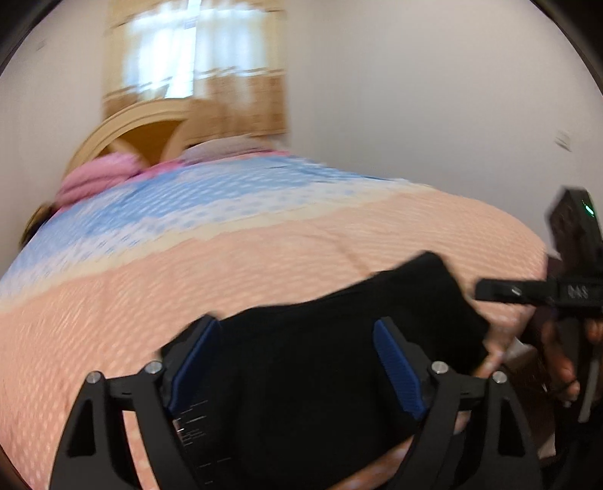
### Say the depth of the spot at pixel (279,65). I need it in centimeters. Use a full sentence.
In this image, the depth of the spot at pixel (279,65) is roughly 154.1 centimeters.

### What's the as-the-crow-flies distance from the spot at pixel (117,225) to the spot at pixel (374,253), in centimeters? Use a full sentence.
As the crow flies, the spot at pixel (117,225) to the spot at pixel (374,253) is 70.2 centimeters.

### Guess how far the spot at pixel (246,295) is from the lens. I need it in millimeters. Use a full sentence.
The camera is separated from the spot at pixel (246,295) by 296 millimeters.

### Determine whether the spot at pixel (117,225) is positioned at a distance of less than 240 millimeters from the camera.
no

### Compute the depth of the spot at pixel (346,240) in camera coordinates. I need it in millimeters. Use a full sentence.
The camera sees the spot at pixel (346,240) at a depth of 416 millimeters.

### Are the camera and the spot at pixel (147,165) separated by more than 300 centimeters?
no

